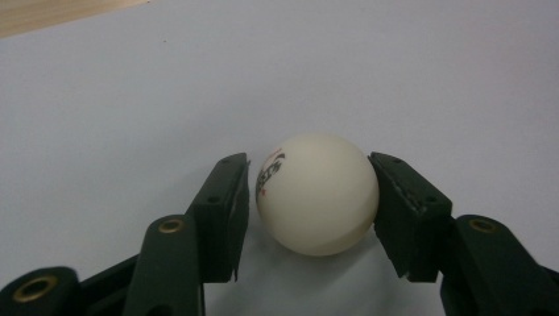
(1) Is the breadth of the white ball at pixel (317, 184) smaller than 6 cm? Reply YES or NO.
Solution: YES.
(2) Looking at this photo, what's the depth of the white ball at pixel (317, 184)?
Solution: Looking through the camera, the white ball at pixel (317, 184) is about 0.068 m away.
